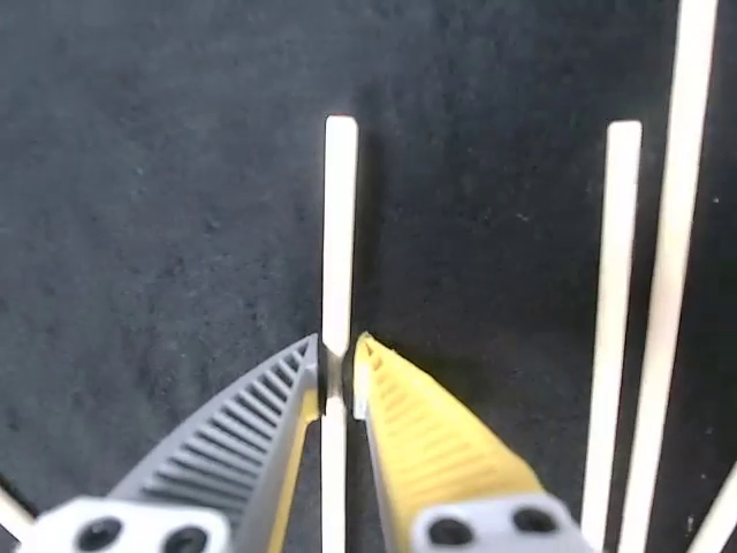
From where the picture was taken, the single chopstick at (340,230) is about 11cm away.
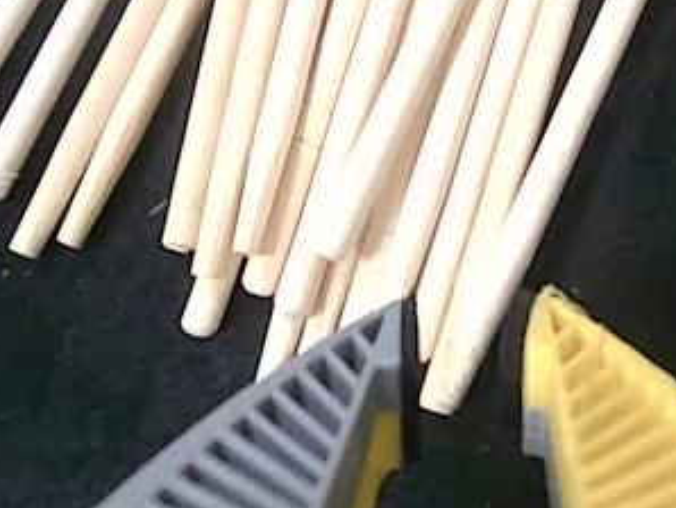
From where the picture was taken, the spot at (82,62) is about 17cm away.
